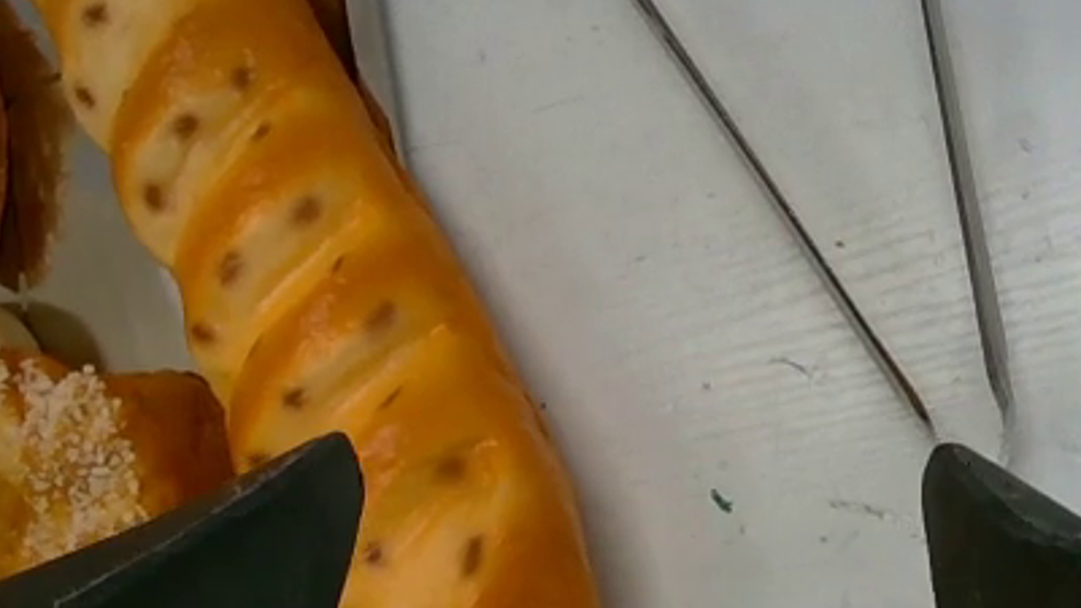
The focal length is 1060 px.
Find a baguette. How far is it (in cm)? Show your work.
Pixel: (336, 317)
Endpoints: (188, 326), (430, 218)
Span in the image = √((430 − 188)² + (326 − 218)²) = 265 px
Actual span ≈ 7.7 cm
Depth = focal length × actual span ÷ span in the image = 1060 × 7.7 ÷ 265 = 30.8 cm
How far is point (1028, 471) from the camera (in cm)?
29.2
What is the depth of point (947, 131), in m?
0.307
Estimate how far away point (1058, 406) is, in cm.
29.1
